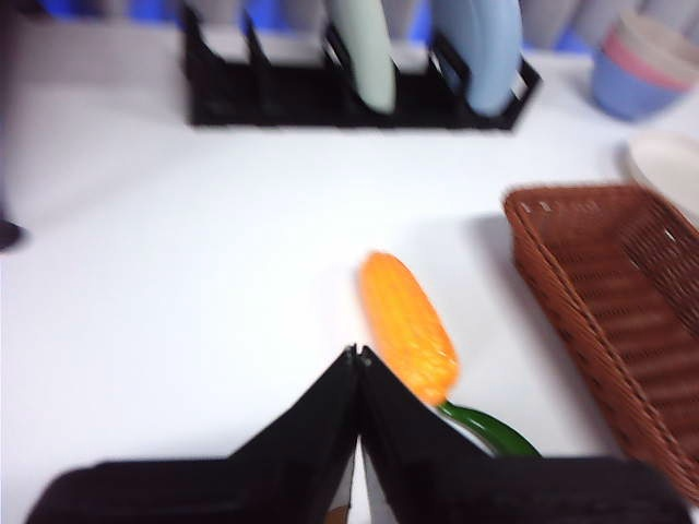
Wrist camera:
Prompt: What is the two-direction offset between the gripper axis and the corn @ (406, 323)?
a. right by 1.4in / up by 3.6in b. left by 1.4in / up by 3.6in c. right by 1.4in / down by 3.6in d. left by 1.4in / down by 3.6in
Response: c

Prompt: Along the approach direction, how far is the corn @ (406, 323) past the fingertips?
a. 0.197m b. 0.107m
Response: a

